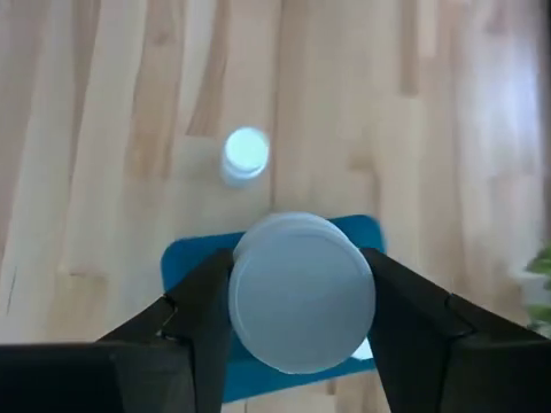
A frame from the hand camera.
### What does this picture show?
A black gripper holds a container with a round white lid above a wooden surface, with a blue item beneath it and a small white-capped bottle nearby.

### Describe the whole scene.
The camera looks down at a light wooden surface, where two black gripper fingers hold a container with a round white top. Under it is a flat blue item, and a small bottle with a white cap stands just beyond. Some green leaves show at the right edge.

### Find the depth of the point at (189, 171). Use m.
0.363

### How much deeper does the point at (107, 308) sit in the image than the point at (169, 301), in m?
0.258

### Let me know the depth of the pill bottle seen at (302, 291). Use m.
0.089

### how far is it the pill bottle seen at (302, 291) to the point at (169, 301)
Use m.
0.032

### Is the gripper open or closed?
It is closed around a round white-topped container.

